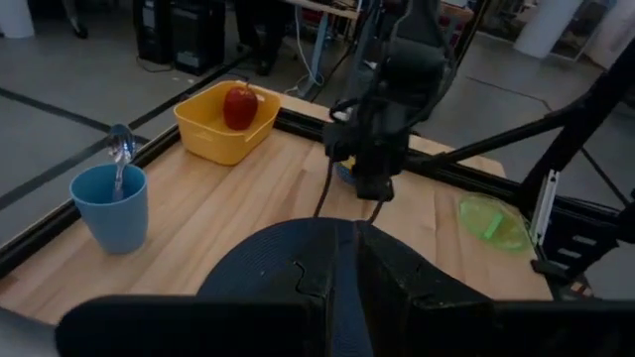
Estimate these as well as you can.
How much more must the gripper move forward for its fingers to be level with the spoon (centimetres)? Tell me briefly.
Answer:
Estimated 28.2 cm.
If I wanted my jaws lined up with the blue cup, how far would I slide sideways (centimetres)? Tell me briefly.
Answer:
25.0 cm to the left.
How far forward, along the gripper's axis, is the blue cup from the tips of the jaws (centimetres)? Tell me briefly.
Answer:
23.8 cm ahead.
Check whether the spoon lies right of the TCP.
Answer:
no
